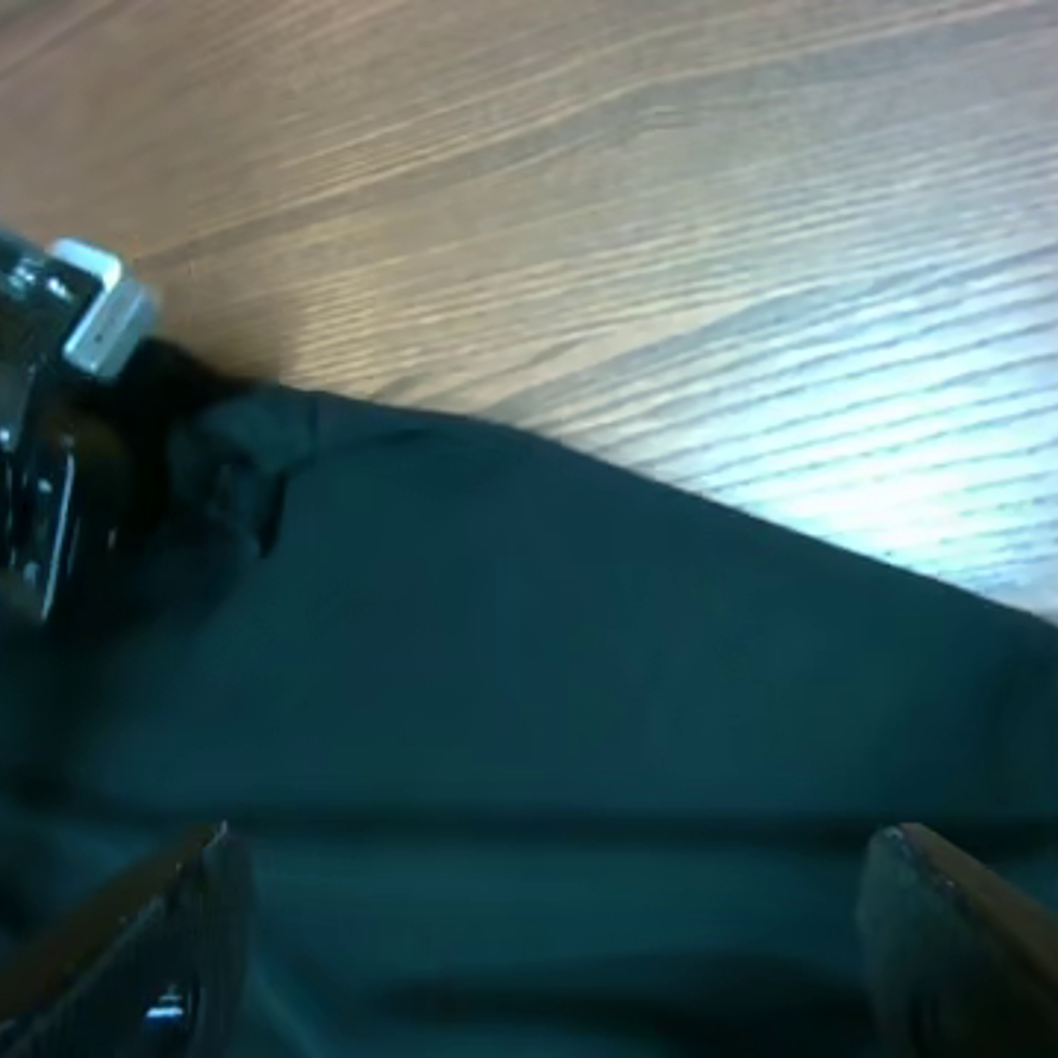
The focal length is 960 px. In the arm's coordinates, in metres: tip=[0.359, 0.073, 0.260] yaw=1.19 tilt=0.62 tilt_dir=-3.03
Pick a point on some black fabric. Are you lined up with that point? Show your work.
Black fabric: at (556, 709)
Where the gripper would land if lowered straight down: (787, 698)
Error right in the picture ≈ -0.090 m
Error up in the picture ≈ -0.007 m
Picture right, in the arm's axes = (cos(yaw), sin(yaw)) = (cos(1.19), sin(1.19)) = (0.372, 0.928)
Picture up, in the arm's axes = (-sin(yaw), cos(yaw)) = (-0.928, 0.372)
Move = error right × picture right + error up × picture up = -0.090 × (0.372, 0.928) + (-0.007) × (-0.928, 0.372) = (-0.027, -0.086) m
Target = tip + move = (0.359, 0.073) + (-0.027, -0.086) = (0.332, -0.013) m
Distance to move = √((-0.027)² + (-0.086)²) = 0.090 m
Lined up (within 0.02 m)? 0.090 ≥ 0.02, so no
